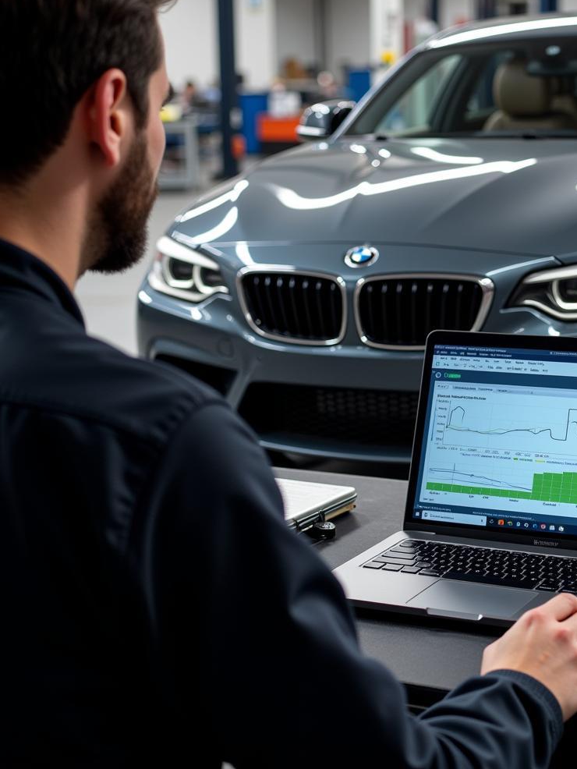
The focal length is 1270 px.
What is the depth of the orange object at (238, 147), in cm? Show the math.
Endpoints: (238, 133), (238, 158)
Physical span ≈ 29.4 cm
Span in the image = 158 - 133 = 25 px
Distance from the camera = focal length * physical span / span in the image = 1270 * 29.4 / 25 = 1493.5 cm
